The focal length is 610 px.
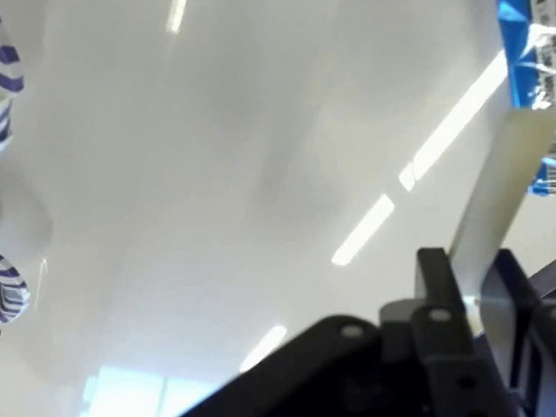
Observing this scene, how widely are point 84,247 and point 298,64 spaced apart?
0.18m

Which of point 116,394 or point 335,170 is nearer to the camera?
point 335,170

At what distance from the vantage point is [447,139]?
233mm

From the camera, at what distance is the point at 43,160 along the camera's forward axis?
279mm

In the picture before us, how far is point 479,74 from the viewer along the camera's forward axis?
8.08 inches

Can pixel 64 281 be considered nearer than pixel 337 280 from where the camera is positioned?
No

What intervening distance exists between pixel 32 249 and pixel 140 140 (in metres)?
0.13

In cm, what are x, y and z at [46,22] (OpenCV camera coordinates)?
(-7.5, -6.1, 21.6)

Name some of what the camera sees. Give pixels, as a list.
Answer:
- spoon (504, 184)

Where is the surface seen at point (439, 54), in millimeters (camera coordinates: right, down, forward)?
(54, -51, 201)

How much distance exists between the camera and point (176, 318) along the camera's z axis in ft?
1.31

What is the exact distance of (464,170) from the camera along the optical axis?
0.25 metres

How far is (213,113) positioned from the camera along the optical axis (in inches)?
9.47

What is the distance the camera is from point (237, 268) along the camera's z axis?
0.34 m

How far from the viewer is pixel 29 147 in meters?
0.27

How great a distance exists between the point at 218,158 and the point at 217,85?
0.04 metres

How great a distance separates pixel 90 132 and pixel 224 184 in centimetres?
5.8

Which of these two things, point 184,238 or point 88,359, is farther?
point 88,359
